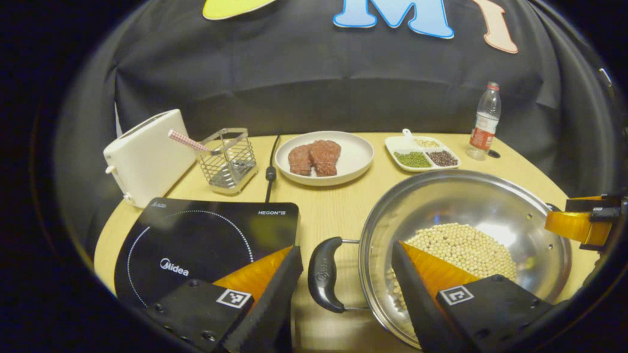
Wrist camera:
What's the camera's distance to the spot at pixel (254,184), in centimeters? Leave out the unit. 38.5
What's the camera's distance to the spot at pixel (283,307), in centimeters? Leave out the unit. 9.3
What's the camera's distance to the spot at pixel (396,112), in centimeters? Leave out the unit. 48.3
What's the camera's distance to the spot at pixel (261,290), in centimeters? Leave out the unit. 9.0
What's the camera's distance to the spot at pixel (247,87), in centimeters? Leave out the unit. 47.9
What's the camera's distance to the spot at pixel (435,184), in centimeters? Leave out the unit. 21.6
